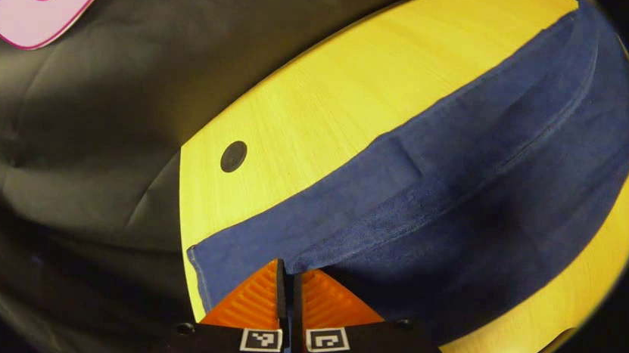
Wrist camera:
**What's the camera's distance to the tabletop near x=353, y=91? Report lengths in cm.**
29.0 centimetres

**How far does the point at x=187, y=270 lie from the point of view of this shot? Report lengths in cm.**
29.1 centimetres

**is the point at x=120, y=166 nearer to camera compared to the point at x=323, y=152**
No

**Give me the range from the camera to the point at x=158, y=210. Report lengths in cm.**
54.3 centimetres

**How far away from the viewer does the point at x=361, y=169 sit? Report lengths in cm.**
22.4 centimetres

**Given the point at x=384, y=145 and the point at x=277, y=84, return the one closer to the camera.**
The point at x=384, y=145

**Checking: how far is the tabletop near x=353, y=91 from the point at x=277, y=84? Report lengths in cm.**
15.8 centimetres

